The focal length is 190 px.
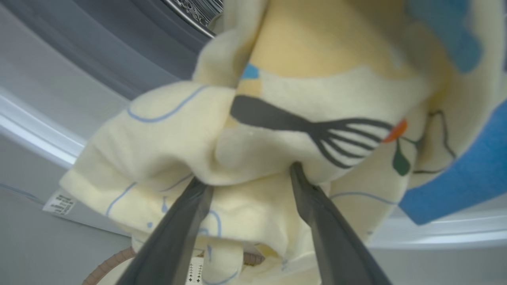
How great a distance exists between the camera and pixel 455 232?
0.125 metres

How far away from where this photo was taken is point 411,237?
135 mm
